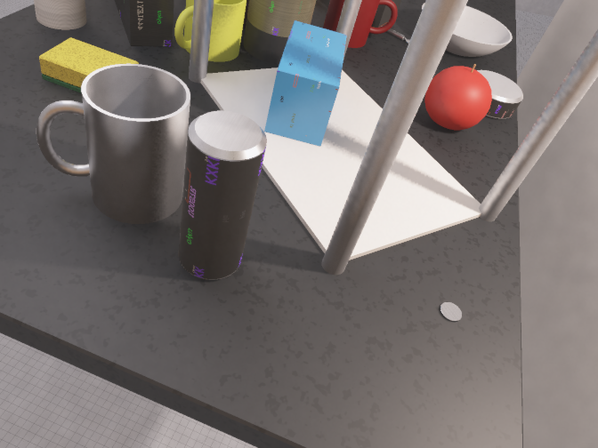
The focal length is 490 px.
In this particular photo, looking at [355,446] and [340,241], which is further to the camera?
[340,241]

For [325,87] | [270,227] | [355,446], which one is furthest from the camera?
[325,87]

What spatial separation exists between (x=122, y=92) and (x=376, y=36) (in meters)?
0.540

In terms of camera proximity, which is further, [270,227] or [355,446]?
[270,227]

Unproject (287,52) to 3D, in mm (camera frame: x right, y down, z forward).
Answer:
(-12, -186, 534)

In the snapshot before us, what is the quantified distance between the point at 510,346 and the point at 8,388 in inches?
48.51

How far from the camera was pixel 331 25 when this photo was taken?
76.5 centimetres

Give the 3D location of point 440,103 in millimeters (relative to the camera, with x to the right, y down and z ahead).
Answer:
(179, -153, 625)

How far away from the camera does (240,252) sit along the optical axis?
15.67 inches

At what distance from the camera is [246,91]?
610 millimetres

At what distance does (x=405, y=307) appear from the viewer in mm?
432

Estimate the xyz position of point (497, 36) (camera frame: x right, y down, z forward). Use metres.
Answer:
(0.354, -0.335, 0.877)

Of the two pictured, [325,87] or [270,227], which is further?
[325,87]

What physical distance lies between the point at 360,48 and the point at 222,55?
246 mm

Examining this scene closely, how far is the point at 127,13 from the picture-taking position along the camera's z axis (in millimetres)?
618

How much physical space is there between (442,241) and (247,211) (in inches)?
9.23

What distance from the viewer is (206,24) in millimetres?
559

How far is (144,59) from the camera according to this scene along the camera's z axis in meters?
0.619

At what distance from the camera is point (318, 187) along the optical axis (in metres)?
0.511

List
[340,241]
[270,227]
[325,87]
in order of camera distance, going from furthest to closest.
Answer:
[325,87] → [270,227] → [340,241]

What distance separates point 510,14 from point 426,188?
2.435 ft

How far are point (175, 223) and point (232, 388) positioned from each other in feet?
0.535

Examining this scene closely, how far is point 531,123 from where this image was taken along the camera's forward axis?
1.589m
